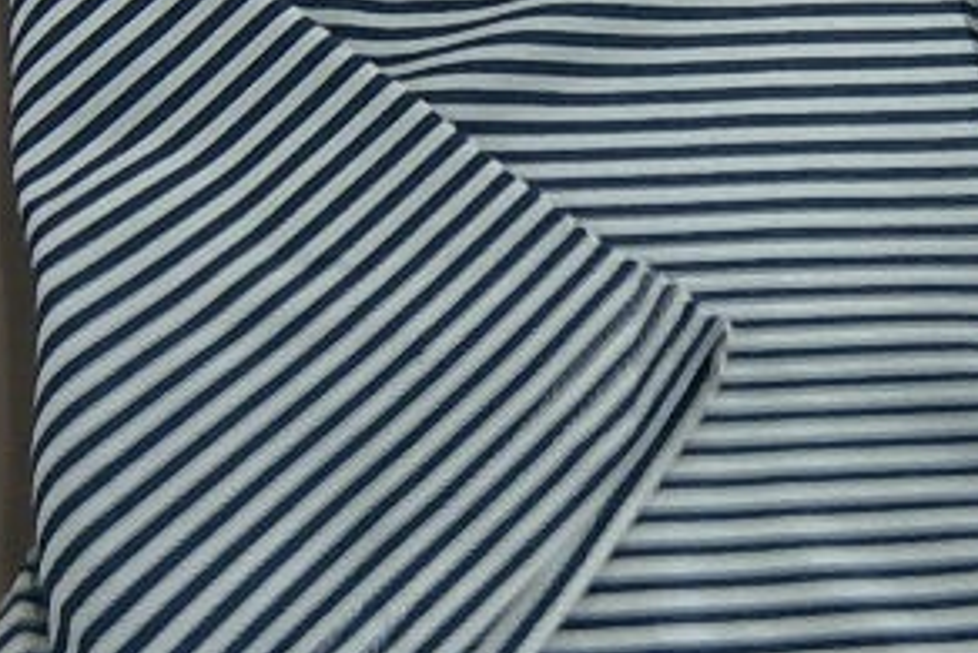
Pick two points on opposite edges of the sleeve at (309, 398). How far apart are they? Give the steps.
True size ≈ 12.5 cm
Endpoints: (38, 383), (694, 420)
Size in the image = √((694 - 38)² + (420 - 383)²) = 657 px
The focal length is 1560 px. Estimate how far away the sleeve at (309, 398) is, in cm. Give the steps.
Depth = focal length × true size / size in the image = 1560 × 12.5 / 657 = 29.7 cm
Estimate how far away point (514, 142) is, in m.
0.326
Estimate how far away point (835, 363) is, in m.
0.315
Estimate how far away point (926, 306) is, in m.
0.322
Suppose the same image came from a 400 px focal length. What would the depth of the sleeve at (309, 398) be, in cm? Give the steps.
Depth = focal length × true size / size in the image = 400 × 12.5 / 657 = 7.6 cm
